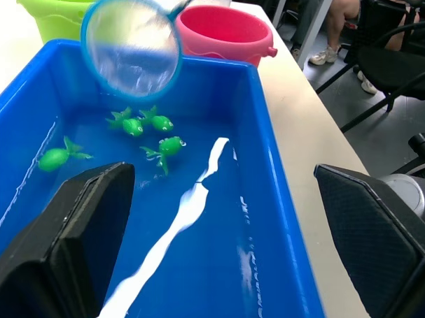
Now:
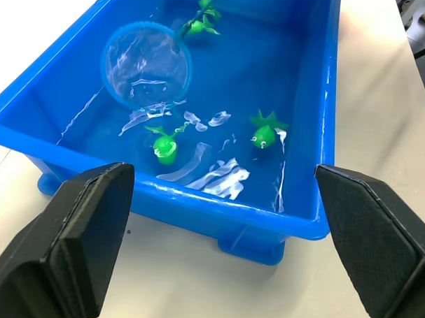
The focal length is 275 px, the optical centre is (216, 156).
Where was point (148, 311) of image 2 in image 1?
out of view
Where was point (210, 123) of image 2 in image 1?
hidden
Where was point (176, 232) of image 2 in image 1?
out of view
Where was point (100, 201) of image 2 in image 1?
on the gripper
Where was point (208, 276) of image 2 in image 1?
out of view
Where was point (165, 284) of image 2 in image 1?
out of view
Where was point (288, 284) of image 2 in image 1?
out of view
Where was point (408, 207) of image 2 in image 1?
on the gripper
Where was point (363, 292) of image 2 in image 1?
on the gripper
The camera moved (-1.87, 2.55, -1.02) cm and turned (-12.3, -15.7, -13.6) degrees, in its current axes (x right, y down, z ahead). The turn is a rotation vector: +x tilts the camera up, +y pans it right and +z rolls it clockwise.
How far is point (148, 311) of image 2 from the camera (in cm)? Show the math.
In image 1: out of view, so can't triangulate
Depth by eye ≈ 17.1 cm
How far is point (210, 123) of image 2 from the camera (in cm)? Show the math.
In image 1: hidden, so can't triangulate
Depth by eye ≈ 23.7 cm
